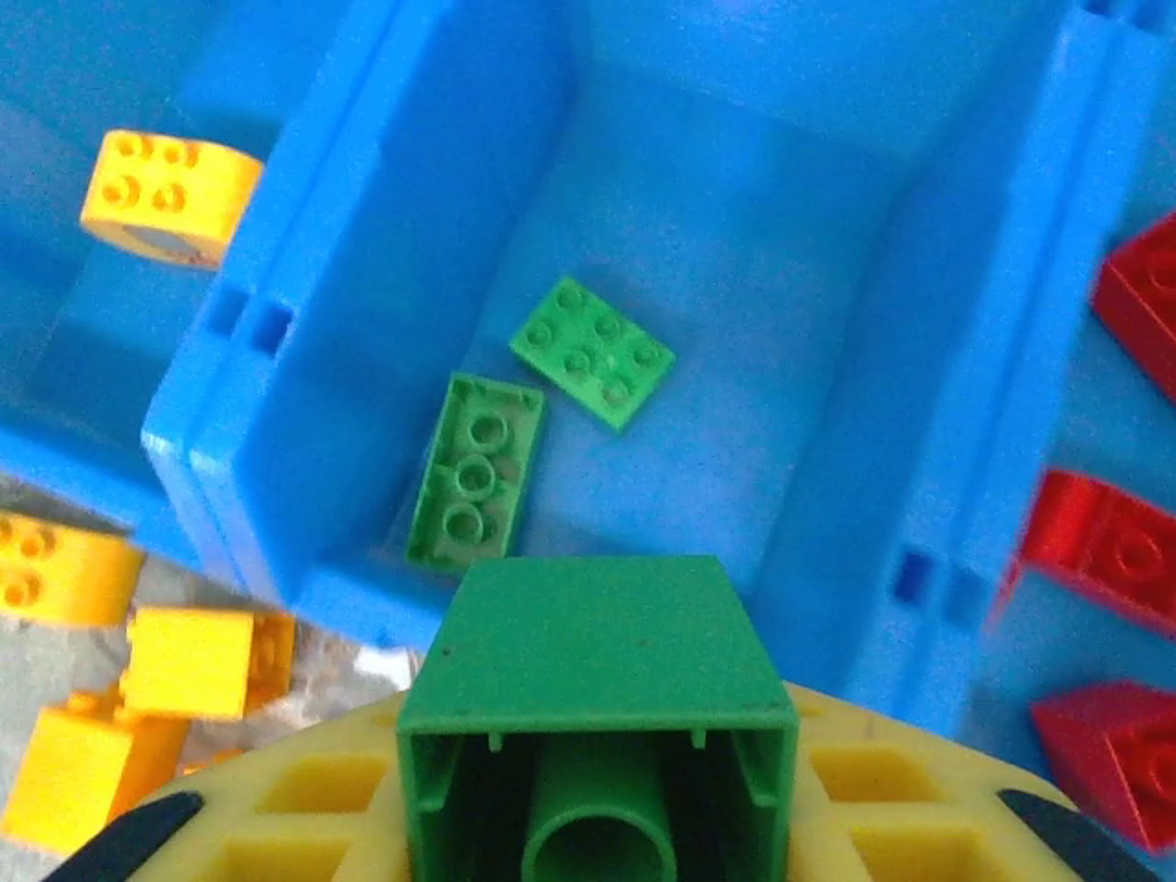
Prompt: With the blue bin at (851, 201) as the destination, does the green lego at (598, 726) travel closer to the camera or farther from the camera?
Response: farther

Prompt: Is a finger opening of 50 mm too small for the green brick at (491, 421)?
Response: no

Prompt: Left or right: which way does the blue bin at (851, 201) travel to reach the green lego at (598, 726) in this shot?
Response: left

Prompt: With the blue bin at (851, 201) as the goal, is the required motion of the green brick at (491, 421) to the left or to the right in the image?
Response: right

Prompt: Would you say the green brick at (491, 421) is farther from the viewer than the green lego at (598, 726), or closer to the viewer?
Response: farther

